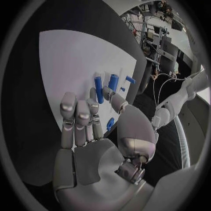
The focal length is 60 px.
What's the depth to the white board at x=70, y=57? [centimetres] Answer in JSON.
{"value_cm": 7.9}

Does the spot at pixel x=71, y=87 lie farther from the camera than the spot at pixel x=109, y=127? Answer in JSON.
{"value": false}

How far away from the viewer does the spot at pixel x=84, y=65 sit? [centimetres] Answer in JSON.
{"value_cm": 10.5}

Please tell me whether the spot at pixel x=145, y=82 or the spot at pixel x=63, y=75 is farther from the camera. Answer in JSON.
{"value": "spot at pixel x=145, y=82"}

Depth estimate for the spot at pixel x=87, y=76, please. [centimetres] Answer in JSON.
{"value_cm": 12.2}

